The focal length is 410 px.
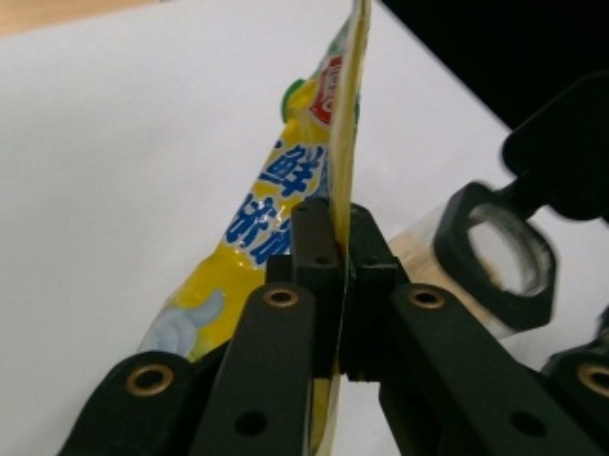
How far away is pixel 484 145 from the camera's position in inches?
17.36

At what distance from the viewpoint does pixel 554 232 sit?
42.6cm

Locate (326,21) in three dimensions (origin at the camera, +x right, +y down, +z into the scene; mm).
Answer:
(22, -209, 417)

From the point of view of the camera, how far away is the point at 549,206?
259 mm

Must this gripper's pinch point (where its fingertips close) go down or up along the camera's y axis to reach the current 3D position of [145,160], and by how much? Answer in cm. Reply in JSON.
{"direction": "up", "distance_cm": 4.4}

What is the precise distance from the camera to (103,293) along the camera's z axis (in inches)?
7.98

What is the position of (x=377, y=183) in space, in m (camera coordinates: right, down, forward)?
(0.059, -0.036, 0.338)

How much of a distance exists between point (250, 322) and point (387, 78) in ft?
1.303

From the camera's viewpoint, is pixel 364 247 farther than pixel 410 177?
No

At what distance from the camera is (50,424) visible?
16.9 centimetres

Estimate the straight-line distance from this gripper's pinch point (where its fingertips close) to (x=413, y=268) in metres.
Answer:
0.143

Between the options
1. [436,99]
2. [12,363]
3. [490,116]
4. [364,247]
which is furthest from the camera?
[490,116]

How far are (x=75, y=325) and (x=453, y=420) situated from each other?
0.616 ft

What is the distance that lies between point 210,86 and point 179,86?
24 millimetres

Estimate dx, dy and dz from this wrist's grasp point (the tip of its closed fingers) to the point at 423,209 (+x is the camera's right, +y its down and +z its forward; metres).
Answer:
(0.094, -0.017, 0.236)

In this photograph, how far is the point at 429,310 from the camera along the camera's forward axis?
0.072 meters

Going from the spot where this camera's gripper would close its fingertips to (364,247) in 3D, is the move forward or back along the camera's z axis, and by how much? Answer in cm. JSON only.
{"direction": "back", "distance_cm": 2.1}

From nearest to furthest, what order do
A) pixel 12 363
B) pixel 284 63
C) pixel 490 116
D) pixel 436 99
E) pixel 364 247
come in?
pixel 364 247 → pixel 12 363 → pixel 284 63 → pixel 436 99 → pixel 490 116

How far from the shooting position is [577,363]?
0.062 metres

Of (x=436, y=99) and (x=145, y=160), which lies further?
(x=436, y=99)

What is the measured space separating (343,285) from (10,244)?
0.608ft

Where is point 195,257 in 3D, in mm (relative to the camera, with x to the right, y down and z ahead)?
(-63, 17, 235)

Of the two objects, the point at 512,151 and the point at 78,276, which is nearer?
the point at 78,276

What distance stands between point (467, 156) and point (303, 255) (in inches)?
14.75

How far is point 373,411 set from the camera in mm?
243

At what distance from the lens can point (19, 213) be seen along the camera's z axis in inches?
7.93

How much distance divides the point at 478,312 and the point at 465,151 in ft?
0.782
